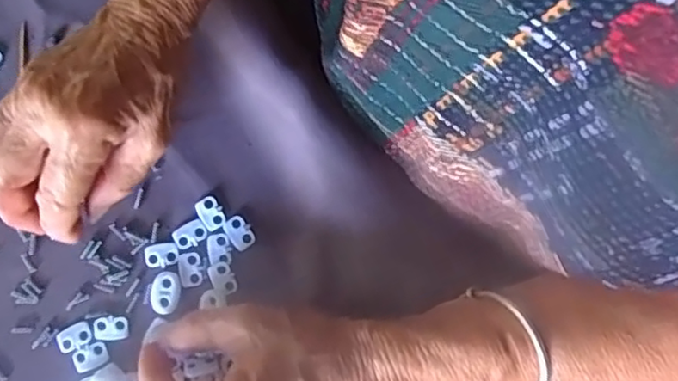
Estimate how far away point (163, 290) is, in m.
0.341
